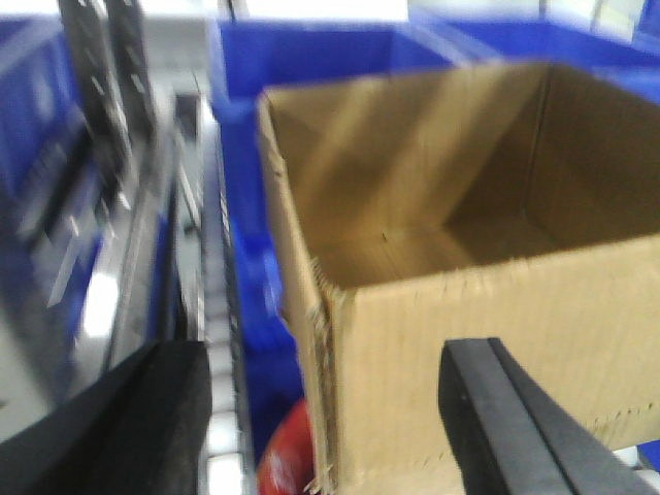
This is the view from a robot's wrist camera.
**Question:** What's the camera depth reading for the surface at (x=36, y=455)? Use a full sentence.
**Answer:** From the viewpoint of this photo, the surface at (x=36, y=455) is 72 mm away.

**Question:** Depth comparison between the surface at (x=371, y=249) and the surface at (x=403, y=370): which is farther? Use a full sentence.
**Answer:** Between the surface at (x=371, y=249) and the surface at (x=403, y=370), the greater distance from the camera belongs to the surface at (x=371, y=249).

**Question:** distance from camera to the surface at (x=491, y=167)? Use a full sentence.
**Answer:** The surface at (x=491, y=167) sits 583 mm from the camera.

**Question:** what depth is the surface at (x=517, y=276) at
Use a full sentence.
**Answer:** The z-distance from the camera to the surface at (x=517, y=276) is 236 mm.

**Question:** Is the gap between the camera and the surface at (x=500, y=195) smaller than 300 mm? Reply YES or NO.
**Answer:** NO.

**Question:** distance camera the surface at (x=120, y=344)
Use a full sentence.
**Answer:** In this image, the depth of the surface at (x=120, y=344) is roughly 435 mm.

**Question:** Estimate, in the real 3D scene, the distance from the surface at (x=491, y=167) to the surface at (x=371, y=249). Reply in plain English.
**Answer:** Straight-line distance, the surface at (x=491, y=167) to the surface at (x=371, y=249): 164 mm.

